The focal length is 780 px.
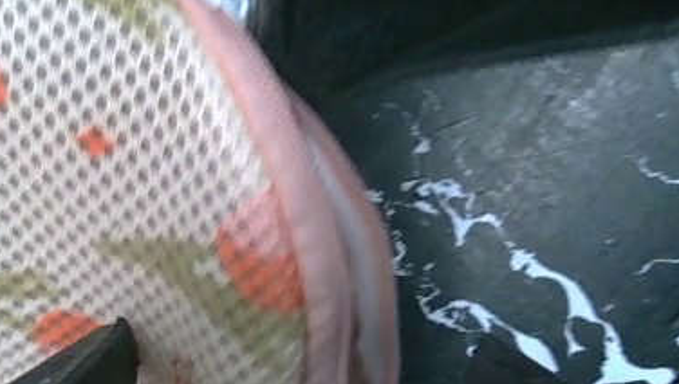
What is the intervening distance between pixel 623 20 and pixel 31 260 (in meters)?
0.11

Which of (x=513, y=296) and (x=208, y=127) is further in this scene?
(x=513, y=296)

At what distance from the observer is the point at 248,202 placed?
129mm

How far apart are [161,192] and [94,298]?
0.03m

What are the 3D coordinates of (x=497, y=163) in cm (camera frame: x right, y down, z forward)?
(4.1, -0.7, 20.8)

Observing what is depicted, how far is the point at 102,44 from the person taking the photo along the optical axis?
0.427ft

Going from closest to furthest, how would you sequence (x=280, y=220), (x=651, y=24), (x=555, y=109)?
1. (x=651, y=24)
2. (x=280, y=220)
3. (x=555, y=109)

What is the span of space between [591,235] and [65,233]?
0.14m

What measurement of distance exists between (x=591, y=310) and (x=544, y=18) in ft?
0.40

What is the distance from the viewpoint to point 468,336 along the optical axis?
215 mm

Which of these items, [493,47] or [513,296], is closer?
[493,47]

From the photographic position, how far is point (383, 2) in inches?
4.79

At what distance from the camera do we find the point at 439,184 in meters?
0.21

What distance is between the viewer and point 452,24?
0.12 m

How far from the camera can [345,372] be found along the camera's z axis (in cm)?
13.6

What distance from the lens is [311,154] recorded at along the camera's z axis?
134 millimetres

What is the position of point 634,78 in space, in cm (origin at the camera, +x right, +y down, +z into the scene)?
(7.5, -2.9, 20.5)

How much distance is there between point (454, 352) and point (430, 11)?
0.391ft

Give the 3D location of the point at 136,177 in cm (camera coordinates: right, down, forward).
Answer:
(-3.5, -0.2, 13.4)

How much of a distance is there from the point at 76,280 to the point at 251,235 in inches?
1.51

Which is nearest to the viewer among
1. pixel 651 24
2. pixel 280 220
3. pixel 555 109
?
pixel 651 24

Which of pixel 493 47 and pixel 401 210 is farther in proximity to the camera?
pixel 401 210

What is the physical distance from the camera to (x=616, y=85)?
0.673 feet
